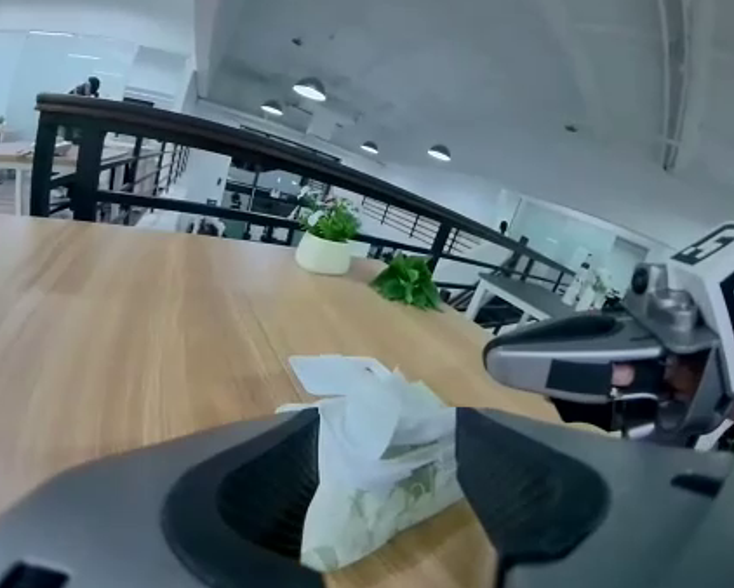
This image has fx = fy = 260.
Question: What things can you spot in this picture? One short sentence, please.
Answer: I can see a soft white pack with a sheet sticking out, gripper jaws, a potted plant, green leaves, a dark railing, tables and hanging lamps.

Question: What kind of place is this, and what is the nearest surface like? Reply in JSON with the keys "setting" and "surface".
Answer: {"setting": "bright indoor space with a railing", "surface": "light brown wood-grain tabletop"}

Question: Give me the range from the camera to the white wipe at pixel <355, 409>. Report lengths in millimeters.
Answer: 162 millimetres

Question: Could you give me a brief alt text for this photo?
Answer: A gripper's dark jaws close around a soft white pack in a bright, open room.

